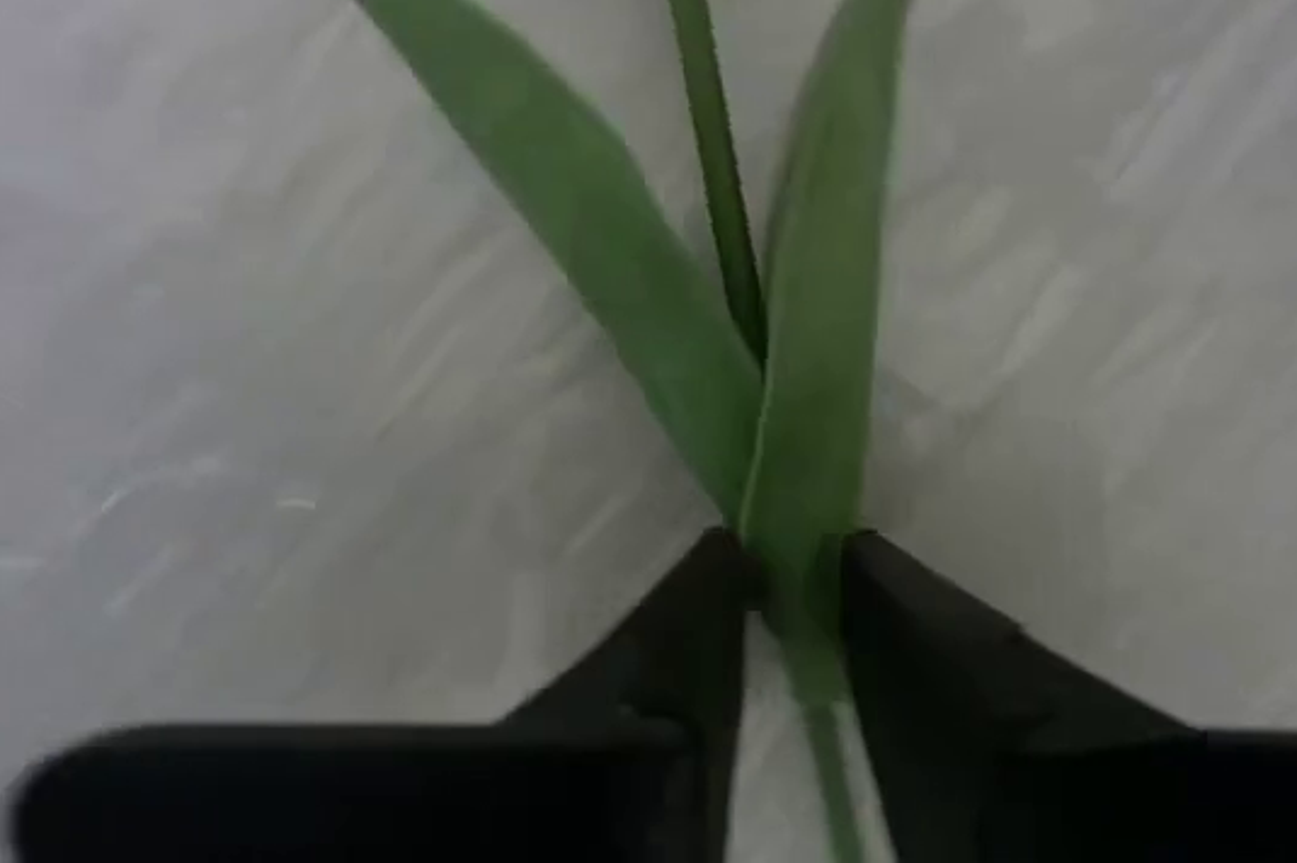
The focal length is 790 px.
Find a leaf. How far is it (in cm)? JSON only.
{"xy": [553, 156], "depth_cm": 9.2}
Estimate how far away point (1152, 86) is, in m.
0.096
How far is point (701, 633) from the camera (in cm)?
7.4
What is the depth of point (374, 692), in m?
0.104
